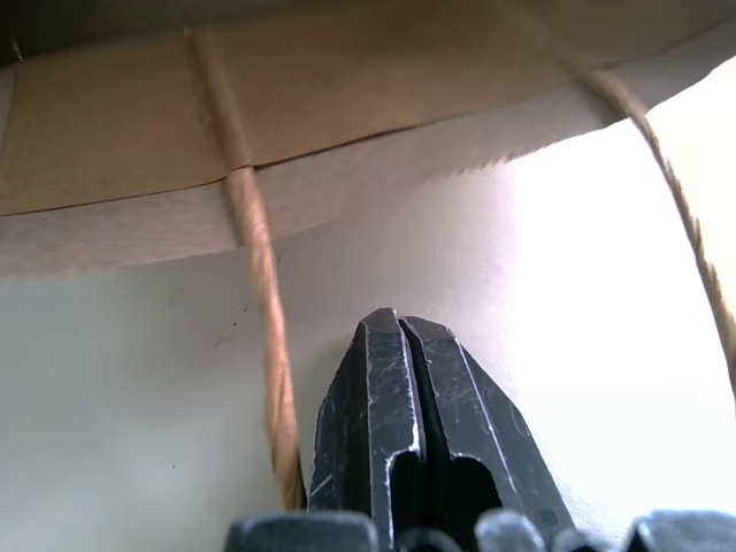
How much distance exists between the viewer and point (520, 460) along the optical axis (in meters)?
0.060

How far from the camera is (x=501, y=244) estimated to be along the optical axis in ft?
0.433

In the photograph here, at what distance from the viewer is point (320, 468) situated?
63mm

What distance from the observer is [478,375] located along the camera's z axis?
0.073 meters

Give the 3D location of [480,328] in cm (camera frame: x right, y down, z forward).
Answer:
(3.0, 1.3, 11.4)

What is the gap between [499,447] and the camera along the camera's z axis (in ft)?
0.198

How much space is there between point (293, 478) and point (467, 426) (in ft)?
0.102

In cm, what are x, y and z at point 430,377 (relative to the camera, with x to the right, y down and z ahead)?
(1.0, 1.5, 6.7)

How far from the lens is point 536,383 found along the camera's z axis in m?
0.111

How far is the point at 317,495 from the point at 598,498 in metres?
0.075

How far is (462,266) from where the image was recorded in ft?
0.426

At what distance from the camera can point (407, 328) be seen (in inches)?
3.19

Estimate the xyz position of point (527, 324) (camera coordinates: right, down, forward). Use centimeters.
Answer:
(4.2, 1.2, 11.5)

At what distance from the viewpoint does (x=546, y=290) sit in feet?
0.384
